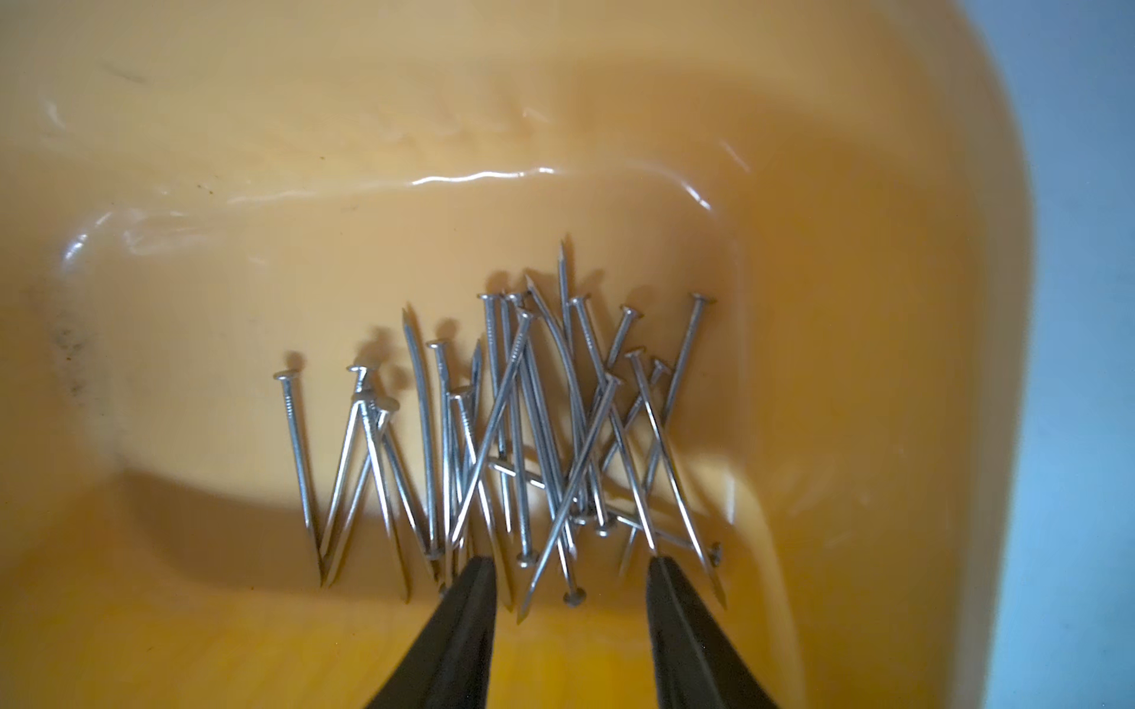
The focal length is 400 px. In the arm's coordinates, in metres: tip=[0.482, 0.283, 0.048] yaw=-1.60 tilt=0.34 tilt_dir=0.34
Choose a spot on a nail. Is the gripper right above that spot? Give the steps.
Nail: at (636, 353)
Going straight down, the gripper lands at: (582, 514)
Gap right in the picture: about 0.016 m
Gap up in the picture: about 0.047 m
Picture right, in the arm's axes = (cos(yaw), sin(yaw)) = (cos(-1.60), sin(-1.60)) = (-0.029, -1.000)
Picture up, in the arm's axes = (-sin(yaw), cos(yaw)) = (1.000, -0.029)
Move = gap right * picture right + gap up * picture up = 0.016 * (-0.029, -1.000) + 0.047 * (1.000, -0.029) = (0.047, -0.017) m
Goal = tip + move = (0.482, 0.283) + (0.047, -0.017) = (0.529, 0.266) m
Distance to move = sqrt(0.047^2 + (-0.017)^2) = 0.050 m
Lined up (within 0.02 m)? 0.050 >= 0.02, so no
